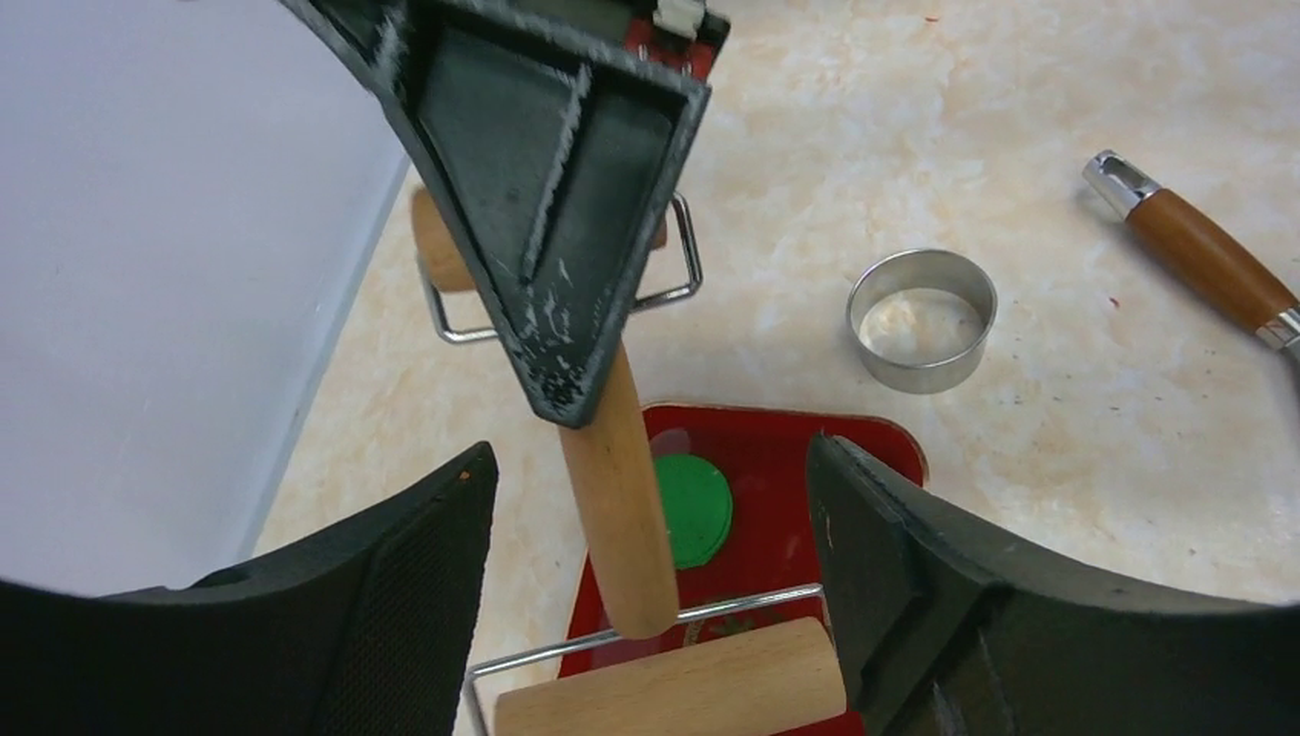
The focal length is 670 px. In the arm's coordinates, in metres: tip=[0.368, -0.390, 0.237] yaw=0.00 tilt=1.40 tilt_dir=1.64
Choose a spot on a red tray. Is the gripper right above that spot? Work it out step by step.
Red tray: at (751, 440)
Going straight down, the gripper lands at: (830, 607)
Gap right in the image ≈ -0.031 m
Gap up in the image ≈ 0.089 m
Image right, in the arm's axes = (cos(yaw), sin(yaw)) = (cos(0.00), sin(0.00)) = (1.000, 0.000)
Image up, in the arm's axes = (-sin(yaw), cos(yaw)) = (0.000, 1.000)
Move = gap right * image right + gap up * image up = -0.031 * (1.000, 0.000) + 0.089 * (0.000, 1.000) = (-0.031, 0.089) m
New position = tip + move = (0.368, -0.390) + (-0.031, 0.089) = (0.337, -0.301) m
Length of the move = sqrt((-0.031)^2 + 0.089^2) = 0.094 m
Lined up (within 0.02 m)? 0.094 >= 0.02, so no
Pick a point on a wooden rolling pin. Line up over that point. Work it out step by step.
Wooden rolling pin: at (607, 448)
Going straight down, the gripper lands at: (830, 607)
Gap right in the image ≈ -0.018 m
Gap up in the image ≈ 0.007 m
Image right, in the arm's axes = (cos(yaw), sin(yaw)) = (cos(0.00), sin(0.00)) = (1.000, 0.000)
Image up, in the arm's axes = (-sin(yaw), cos(yaw)) = (0.000, 1.000)
Move = gap right * image right + gap up * image up = -0.018 * (1.000, 0.000) + 0.007 * (0.000, 1.000) = (-0.018, 0.007) m
New position = tip + move = (0.368, -0.390) + (-0.018, 0.007) = (0.350, -0.383) m
Length of the move = sqrt((-0.018)^2 + 0.007^2) = 0.019 m
Lined up before moving (within 0.02 m)? 0.019 < 0.02, so yes
